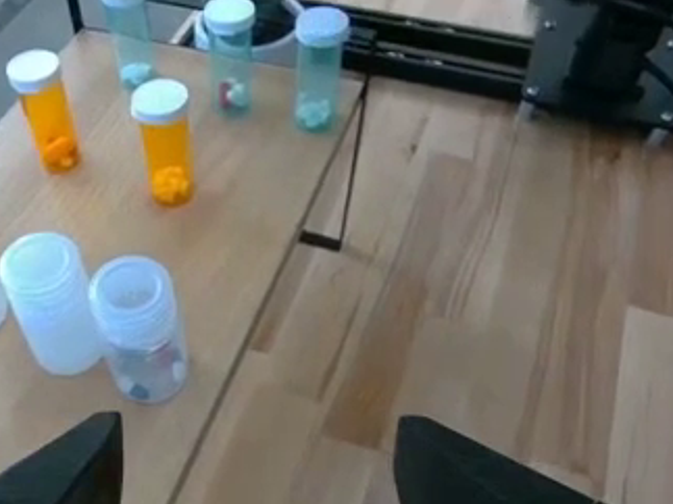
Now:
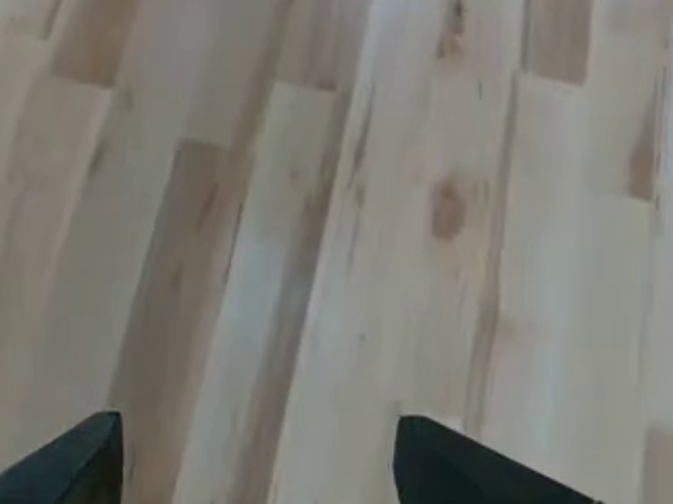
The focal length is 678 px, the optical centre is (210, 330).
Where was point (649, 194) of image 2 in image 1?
out of view
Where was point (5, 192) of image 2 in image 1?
out of view
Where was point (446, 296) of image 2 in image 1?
out of view
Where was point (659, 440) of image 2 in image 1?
out of view
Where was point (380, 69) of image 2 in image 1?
[631, 460]
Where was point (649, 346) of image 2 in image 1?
out of view
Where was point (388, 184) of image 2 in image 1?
out of view
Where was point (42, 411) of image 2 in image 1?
out of view
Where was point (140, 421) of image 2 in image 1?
out of view
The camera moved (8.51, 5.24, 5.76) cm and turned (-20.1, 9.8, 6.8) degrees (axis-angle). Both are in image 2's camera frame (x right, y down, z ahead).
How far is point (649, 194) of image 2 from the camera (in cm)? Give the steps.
Same point in image 1: out of view, so can't triangulate
Estimated depth ≈ 37.6 cm
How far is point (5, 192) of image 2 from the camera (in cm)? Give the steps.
Same point in image 1: out of view, so can't triangulate
Estimated depth ≈ 36.0 cm
